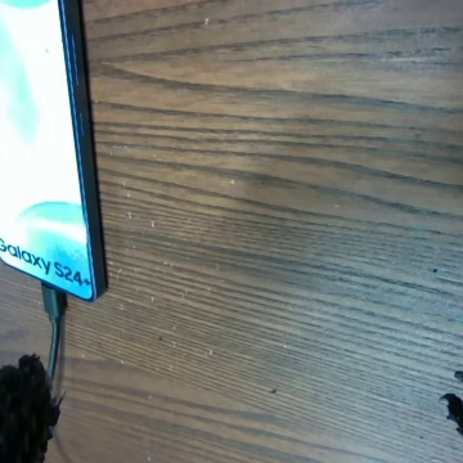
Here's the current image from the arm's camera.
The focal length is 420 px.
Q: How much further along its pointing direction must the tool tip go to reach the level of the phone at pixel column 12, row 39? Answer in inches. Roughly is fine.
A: 4 inches
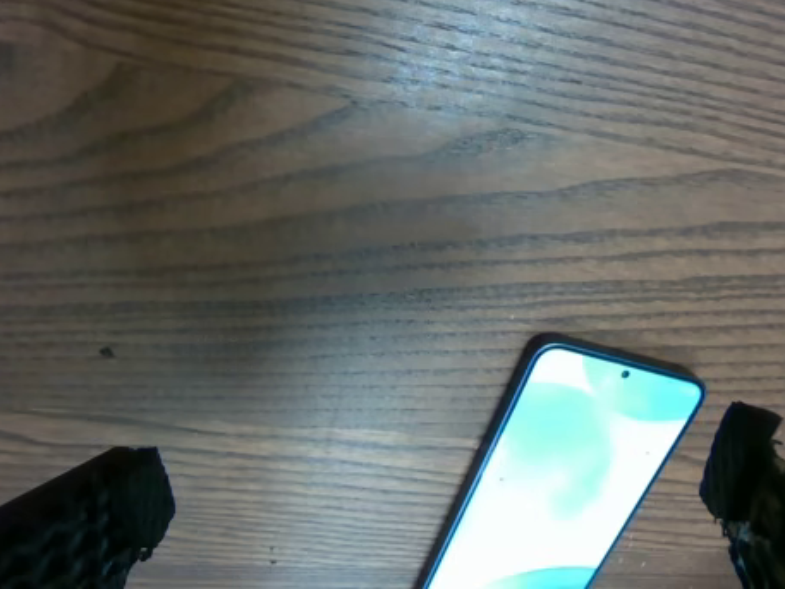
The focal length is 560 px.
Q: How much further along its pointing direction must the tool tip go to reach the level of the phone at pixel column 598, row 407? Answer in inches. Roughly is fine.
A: 4 inches
